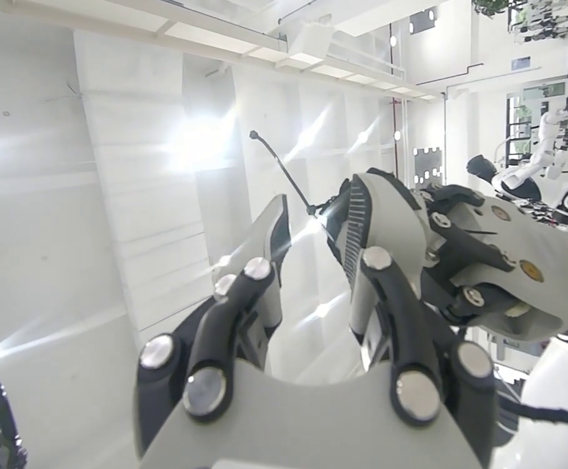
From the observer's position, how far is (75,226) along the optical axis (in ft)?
15.299

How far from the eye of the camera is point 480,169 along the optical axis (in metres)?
2.241

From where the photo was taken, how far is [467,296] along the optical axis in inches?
4.64

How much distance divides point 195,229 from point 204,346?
5.634 m

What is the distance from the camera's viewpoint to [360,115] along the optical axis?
6636mm

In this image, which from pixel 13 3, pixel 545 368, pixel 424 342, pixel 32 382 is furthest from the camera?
pixel 32 382

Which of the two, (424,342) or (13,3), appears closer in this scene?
(424,342)

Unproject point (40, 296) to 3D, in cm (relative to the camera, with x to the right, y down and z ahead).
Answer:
(-350.5, 83.8, 467.7)

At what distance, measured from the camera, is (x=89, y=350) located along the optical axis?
16.388ft

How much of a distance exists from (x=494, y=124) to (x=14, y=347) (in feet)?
31.796

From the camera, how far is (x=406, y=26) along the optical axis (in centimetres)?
623.5

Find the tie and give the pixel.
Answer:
[282,172]

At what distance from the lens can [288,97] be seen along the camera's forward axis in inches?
228.37

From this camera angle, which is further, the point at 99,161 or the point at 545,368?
the point at 99,161

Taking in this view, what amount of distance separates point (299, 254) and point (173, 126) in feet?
11.238

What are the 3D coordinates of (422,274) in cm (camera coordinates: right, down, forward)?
(6.5, 1.8, 12.6)

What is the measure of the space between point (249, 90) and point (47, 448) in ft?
21.318

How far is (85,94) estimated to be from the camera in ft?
13.826
